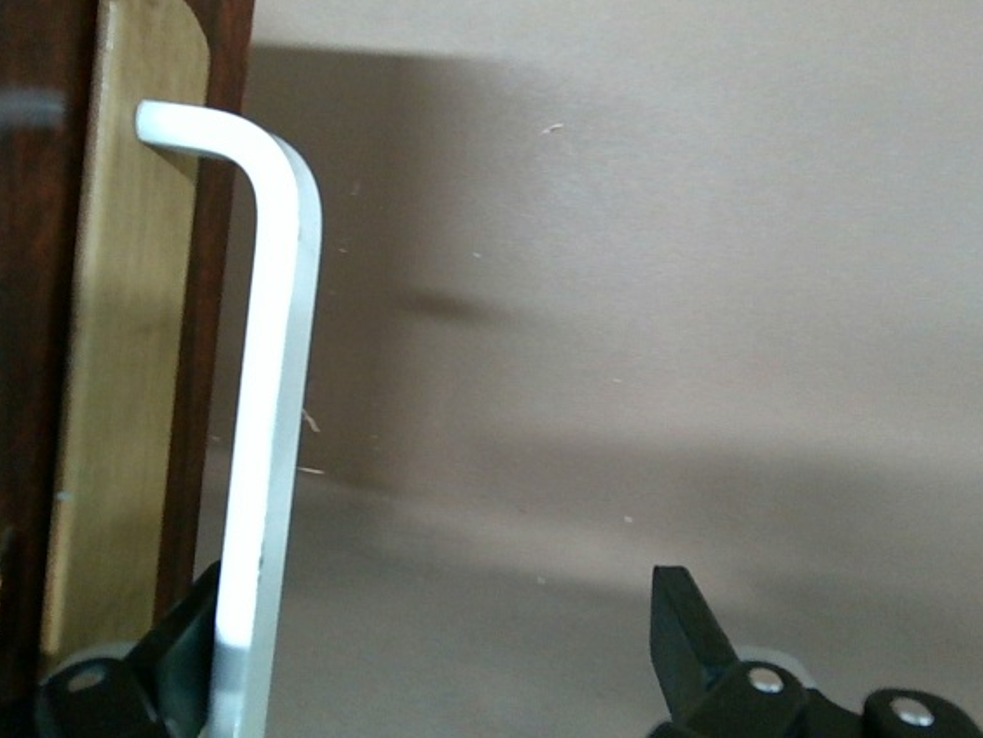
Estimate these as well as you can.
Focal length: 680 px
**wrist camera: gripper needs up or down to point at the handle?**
up

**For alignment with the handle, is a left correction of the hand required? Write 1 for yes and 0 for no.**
1

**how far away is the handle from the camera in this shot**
~4.3 inches

